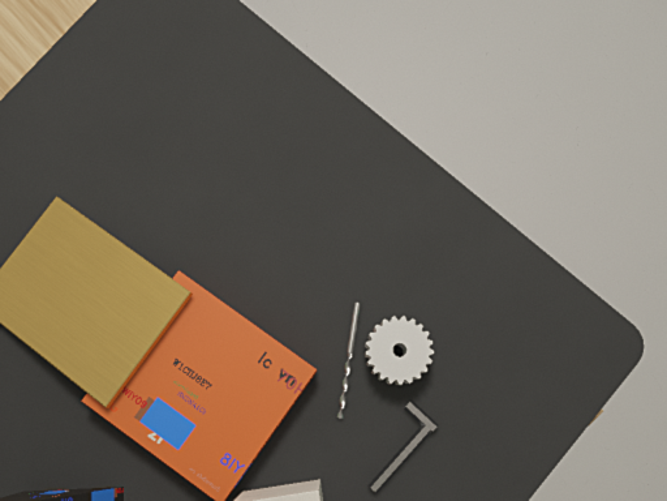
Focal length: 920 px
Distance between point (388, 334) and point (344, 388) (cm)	4.0
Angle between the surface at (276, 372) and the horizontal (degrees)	0
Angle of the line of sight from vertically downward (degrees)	10
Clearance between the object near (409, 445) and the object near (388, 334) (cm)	0.9
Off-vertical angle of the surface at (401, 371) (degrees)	90
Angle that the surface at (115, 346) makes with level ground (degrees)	13
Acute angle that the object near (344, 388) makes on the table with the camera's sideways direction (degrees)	81
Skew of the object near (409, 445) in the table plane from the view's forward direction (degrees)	42
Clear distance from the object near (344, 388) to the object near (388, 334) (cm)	0.6
